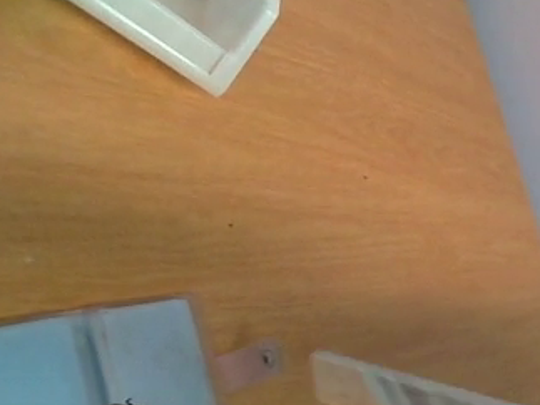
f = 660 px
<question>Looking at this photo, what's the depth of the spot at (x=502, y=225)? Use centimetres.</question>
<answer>72.3 centimeters</answer>
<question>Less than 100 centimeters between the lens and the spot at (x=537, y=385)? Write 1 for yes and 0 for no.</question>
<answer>1</answer>
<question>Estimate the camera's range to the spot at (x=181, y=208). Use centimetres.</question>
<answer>42.2 centimeters</answer>
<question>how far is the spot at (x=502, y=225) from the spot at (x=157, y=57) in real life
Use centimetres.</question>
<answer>46.2 centimeters</answer>
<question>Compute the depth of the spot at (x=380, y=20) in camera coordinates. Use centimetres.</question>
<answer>70.2 centimeters</answer>
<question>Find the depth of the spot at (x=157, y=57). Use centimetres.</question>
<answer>42.7 centimeters</answer>
